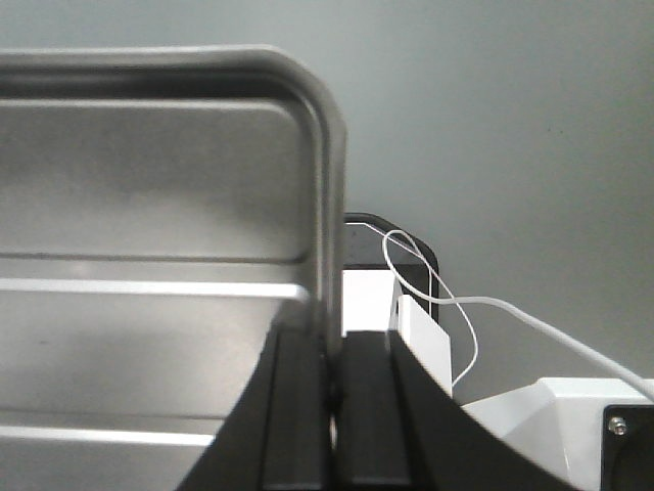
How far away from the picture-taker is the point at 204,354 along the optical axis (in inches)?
5.80

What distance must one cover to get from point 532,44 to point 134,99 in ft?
3.10

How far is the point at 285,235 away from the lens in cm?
13.6

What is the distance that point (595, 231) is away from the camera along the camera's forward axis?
0.95 m

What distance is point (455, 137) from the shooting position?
0.94 metres

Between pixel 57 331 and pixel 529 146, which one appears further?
pixel 529 146

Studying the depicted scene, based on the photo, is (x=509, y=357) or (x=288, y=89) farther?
(x=509, y=357)

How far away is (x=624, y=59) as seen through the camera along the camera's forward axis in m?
0.95

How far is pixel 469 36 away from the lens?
0.94 m

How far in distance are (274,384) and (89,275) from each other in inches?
3.02

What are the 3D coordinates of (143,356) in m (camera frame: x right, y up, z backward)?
(-0.054, -0.037, -0.149)

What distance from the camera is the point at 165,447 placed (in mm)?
157

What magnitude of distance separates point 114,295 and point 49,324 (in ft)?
0.08

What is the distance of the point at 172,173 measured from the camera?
13.0cm

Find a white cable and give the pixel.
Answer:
(481, 301)

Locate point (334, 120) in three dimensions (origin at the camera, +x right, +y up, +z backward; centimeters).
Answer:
(0.2, 2.6, -12.0)

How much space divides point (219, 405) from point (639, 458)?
10.85 inches

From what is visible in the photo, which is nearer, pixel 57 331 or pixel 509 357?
pixel 57 331
